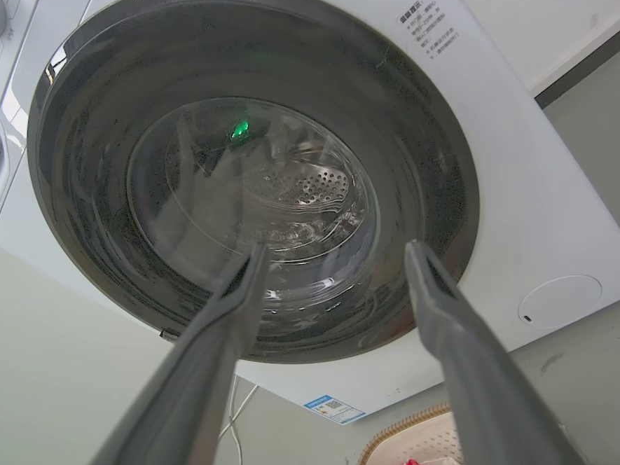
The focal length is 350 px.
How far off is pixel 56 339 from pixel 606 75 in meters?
1.654

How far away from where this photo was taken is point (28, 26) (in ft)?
1.060

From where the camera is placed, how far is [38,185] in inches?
15.22

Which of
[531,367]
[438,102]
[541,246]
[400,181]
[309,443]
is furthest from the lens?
[309,443]

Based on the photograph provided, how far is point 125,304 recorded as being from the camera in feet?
1.642

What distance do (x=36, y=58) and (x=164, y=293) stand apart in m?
0.302

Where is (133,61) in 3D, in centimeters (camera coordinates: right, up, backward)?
(-14.6, 14.2, -29.4)

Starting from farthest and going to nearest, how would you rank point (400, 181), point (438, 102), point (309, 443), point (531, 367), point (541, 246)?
point (309, 443) > point (531, 367) > point (541, 246) > point (400, 181) > point (438, 102)

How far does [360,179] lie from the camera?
0.385 metres

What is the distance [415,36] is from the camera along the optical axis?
28.9 centimetres

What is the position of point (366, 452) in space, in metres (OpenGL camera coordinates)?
(0.083, -0.329, -0.510)

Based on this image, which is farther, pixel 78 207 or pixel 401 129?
pixel 78 207

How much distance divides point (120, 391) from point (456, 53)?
1.350 meters

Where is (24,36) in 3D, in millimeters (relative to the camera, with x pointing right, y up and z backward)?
(-266, 183, -328)

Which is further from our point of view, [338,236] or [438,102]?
[338,236]

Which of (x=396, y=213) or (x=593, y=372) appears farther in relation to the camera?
(x=593, y=372)

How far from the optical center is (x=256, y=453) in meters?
1.000

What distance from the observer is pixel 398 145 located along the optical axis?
0.316 meters

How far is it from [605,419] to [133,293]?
659mm

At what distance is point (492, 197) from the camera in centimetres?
37.5

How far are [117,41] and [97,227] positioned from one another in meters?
0.234

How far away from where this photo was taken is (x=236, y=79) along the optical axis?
305mm

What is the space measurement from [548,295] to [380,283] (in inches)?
9.88
